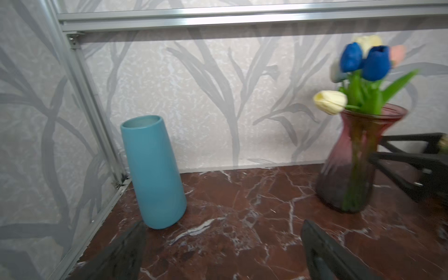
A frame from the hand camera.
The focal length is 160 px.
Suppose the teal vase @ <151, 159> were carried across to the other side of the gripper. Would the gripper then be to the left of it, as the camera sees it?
yes

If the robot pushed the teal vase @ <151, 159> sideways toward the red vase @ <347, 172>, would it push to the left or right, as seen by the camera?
right

